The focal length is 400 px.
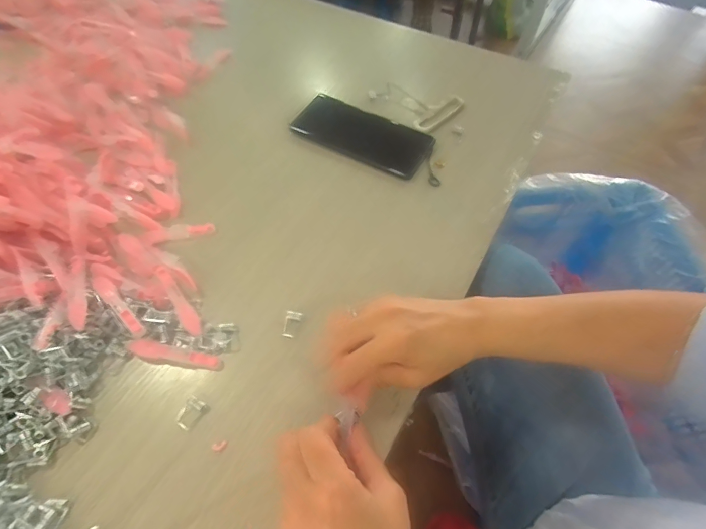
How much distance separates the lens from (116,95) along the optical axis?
1.641 ft

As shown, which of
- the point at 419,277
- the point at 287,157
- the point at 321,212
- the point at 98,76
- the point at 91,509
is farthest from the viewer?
the point at 98,76

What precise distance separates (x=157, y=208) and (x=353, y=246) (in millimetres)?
207

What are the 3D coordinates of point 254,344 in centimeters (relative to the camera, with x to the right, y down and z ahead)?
(-8.5, 6.9, 34.5)

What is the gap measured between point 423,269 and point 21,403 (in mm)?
348

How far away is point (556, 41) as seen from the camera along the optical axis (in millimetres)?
2095

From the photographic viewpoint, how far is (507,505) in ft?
1.301

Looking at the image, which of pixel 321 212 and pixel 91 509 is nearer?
pixel 91 509

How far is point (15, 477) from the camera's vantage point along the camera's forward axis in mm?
288

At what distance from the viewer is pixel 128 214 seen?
39.8 cm

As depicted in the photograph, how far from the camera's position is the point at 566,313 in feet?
0.992

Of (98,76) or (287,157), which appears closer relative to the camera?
(287,157)

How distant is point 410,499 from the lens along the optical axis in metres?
0.977

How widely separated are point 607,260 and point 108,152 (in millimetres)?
1104

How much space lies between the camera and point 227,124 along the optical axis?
0.500 metres

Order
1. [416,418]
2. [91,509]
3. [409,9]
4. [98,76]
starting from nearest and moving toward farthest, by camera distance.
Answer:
[91,509] < [98,76] < [416,418] < [409,9]

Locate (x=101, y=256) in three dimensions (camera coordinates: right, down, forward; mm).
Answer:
(-241, -8, 384)

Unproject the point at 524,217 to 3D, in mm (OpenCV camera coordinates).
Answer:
(430, -117, 1005)

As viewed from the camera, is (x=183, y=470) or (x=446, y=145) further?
(x=446, y=145)

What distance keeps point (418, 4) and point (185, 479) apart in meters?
2.094

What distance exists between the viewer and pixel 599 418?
0.379m

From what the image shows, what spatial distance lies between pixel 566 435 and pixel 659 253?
2.363ft

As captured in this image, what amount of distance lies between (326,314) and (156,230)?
19.4 cm
